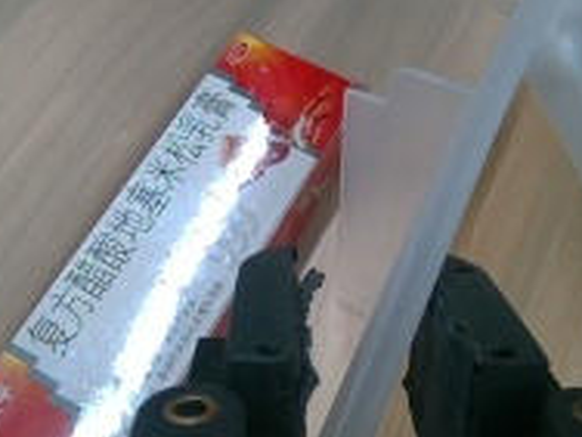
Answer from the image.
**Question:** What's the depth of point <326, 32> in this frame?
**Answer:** 227 mm

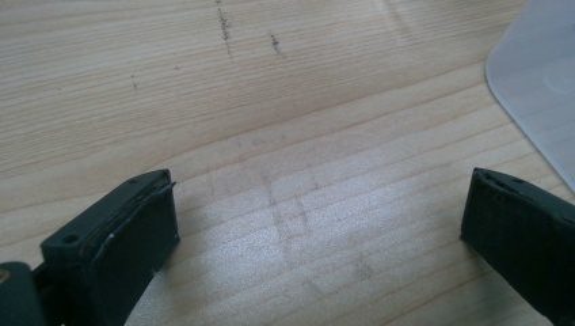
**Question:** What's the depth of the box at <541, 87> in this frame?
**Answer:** 118 mm

